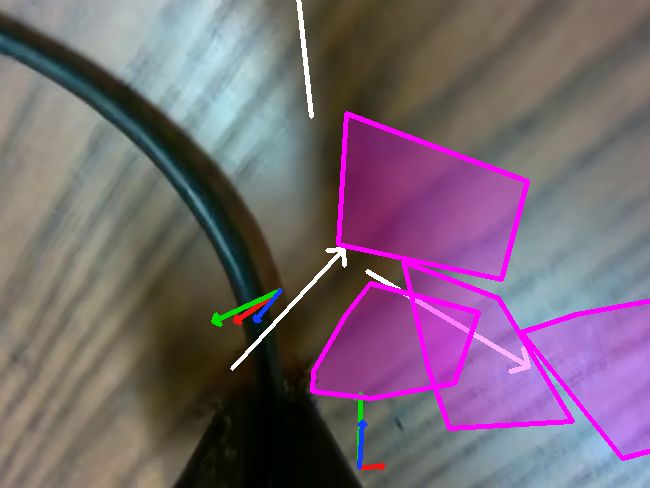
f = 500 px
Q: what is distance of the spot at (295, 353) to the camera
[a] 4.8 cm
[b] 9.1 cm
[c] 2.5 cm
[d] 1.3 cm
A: b
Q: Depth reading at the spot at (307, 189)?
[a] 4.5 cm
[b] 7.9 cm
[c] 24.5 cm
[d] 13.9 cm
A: b
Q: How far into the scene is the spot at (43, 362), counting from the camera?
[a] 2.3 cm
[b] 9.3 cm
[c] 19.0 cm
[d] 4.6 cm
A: b
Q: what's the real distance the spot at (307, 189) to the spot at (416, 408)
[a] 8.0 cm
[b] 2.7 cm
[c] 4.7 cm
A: c
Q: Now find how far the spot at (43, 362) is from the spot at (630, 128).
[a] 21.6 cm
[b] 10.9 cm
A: b
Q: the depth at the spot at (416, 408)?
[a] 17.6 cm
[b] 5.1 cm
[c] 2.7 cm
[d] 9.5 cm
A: d
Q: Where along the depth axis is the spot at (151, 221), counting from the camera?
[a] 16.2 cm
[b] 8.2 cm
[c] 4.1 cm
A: b
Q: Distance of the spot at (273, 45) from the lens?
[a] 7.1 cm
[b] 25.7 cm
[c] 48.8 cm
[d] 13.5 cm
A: a
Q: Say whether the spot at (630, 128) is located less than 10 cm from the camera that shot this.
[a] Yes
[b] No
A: a
